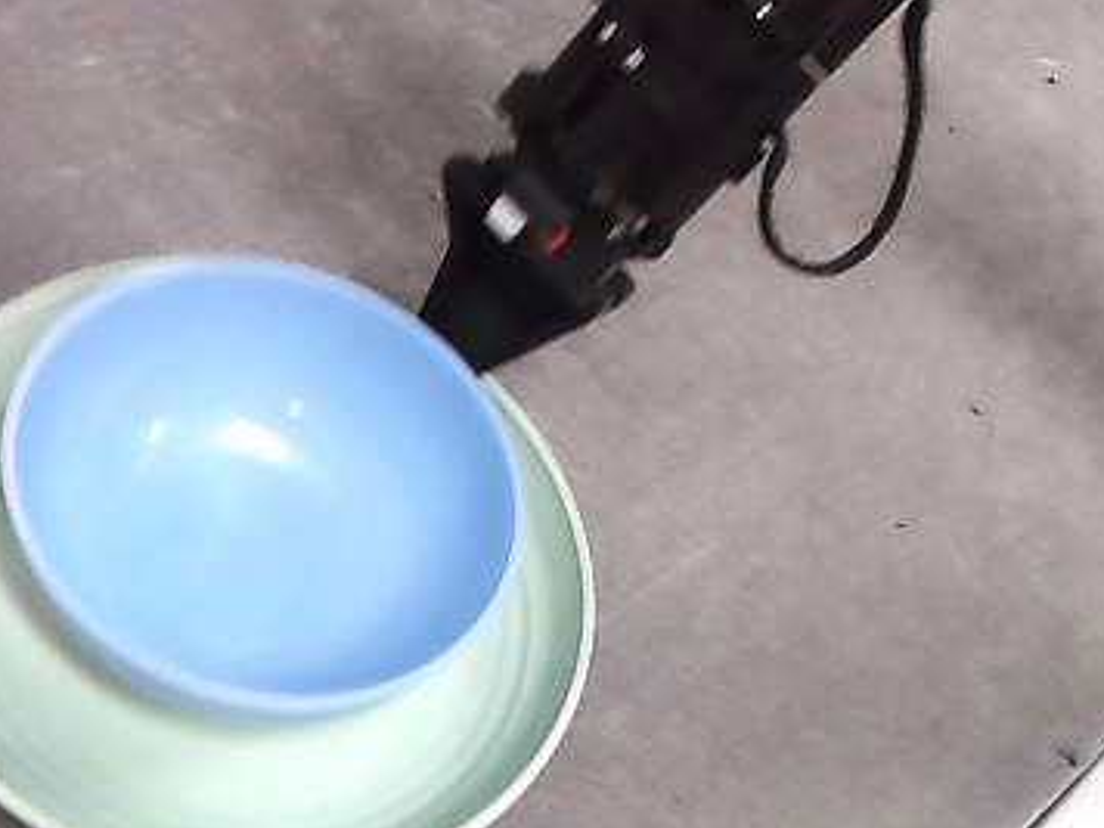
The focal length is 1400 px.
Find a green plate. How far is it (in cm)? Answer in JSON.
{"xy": [206, 804], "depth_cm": 39.7}
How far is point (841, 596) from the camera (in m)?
0.517
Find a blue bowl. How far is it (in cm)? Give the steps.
Pixel: (262, 472)
Edges: (4, 486), (519, 486)
Apparent size = 519 - 4 = 515 px
Actual size ≈ 14.7 cm
Distance from the camera = focal length × actual size / apparent size = 1400 × 14.7 / 515 = 40.0 cm
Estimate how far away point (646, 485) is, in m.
0.522
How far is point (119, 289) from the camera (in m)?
0.403
